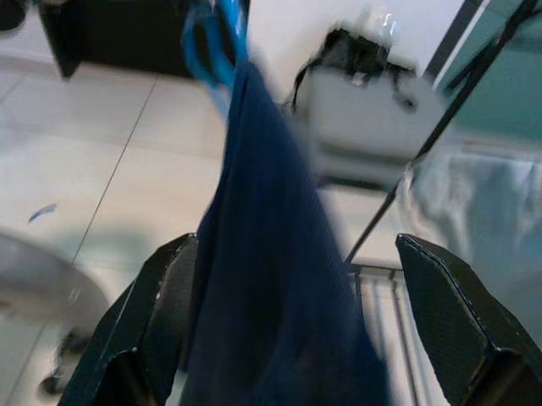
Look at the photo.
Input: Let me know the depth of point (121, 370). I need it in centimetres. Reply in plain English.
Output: The distance between the lens and point (121, 370) is 6.5cm.
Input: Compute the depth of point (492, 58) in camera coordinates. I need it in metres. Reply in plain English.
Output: Looking through the camera, point (492, 58) is about 0.504m away.
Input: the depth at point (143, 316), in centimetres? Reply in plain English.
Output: The range from the camera to point (143, 316) is 7.1cm.
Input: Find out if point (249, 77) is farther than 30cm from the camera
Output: No.
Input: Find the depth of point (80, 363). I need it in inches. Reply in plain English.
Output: Along the camera's viewing axis, point (80, 363) is 2.6in out.
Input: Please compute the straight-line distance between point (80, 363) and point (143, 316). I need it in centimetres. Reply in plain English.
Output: Measured in 3D, the distance from point (80, 363) to point (143, 316) is 1.4cm.
